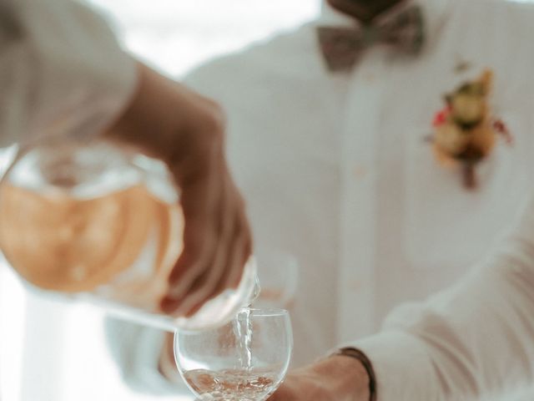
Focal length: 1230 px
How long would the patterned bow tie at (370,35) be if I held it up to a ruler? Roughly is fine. 0.1 metres.
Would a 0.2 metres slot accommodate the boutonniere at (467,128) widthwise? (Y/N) Y.
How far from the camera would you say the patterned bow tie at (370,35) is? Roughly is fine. 1.3 metres.
